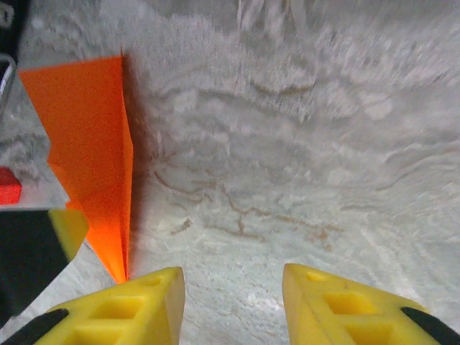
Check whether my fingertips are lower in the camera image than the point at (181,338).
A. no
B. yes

A

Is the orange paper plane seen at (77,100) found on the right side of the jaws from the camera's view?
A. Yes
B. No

B

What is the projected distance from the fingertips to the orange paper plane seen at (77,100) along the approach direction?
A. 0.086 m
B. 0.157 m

B

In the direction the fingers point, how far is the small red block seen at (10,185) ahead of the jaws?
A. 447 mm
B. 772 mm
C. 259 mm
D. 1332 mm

C

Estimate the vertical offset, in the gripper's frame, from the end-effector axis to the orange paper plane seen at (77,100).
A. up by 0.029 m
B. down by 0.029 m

A

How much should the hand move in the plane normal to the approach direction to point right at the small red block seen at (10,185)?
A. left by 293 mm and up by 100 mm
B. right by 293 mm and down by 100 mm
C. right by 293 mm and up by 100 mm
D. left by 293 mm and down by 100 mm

D

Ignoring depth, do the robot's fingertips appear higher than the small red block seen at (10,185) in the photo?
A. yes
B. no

B

